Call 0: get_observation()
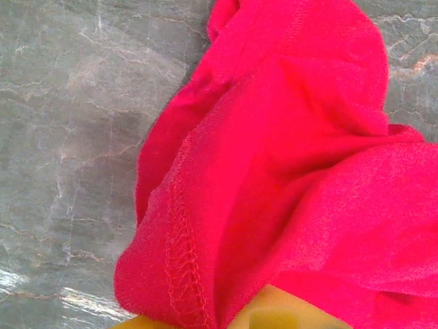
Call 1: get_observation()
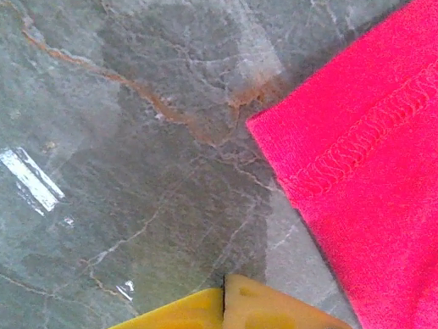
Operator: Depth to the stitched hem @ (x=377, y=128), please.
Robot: Roughly 7.9 cm from the viewpoint.
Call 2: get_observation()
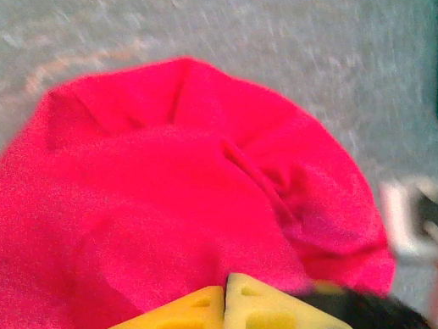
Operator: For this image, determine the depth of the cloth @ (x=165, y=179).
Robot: Roughly 22.6 cm from the viewpoint.
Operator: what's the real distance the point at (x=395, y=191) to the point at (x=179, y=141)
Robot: About 13.4 cm, straight-line.
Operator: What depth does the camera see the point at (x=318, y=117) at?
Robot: I'd say 33.2 cm.
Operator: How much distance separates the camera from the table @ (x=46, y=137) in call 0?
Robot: About 18.2 cm.
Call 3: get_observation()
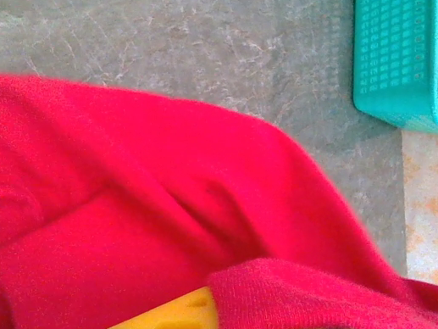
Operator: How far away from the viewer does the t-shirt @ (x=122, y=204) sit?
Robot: Its depth is about 18.4 cm.
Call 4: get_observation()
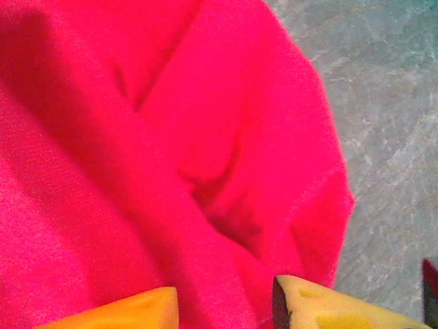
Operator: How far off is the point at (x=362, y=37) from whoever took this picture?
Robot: About 26.3 cm from the camera.
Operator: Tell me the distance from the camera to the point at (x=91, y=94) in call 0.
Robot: Looks like 18.7 cm.
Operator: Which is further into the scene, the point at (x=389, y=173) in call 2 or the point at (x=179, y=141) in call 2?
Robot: The point at (x=389, y=173) in call 2, it's more distant.
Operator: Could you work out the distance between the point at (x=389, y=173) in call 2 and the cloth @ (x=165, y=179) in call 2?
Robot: Around 28.0 cm.
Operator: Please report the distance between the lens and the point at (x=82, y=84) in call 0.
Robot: Roughly 18.5 cm from the viewpoint.
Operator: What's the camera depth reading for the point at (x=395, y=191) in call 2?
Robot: Roughly 16.2 cm.
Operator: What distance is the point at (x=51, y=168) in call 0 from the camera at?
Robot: That's 18.4 cm.
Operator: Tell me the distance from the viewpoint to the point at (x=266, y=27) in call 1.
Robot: Roughly 7.5 cm from the viewpoint.
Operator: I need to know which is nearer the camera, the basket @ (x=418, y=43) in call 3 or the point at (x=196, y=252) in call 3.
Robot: The point at (x=196, y=252) in call 3 is the nearer one.
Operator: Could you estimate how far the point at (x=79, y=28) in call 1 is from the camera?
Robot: 7.0 cm or so.
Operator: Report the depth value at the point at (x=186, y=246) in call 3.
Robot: Roughly 19.5 cm.
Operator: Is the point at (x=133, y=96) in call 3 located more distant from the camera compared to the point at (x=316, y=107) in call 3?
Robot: no
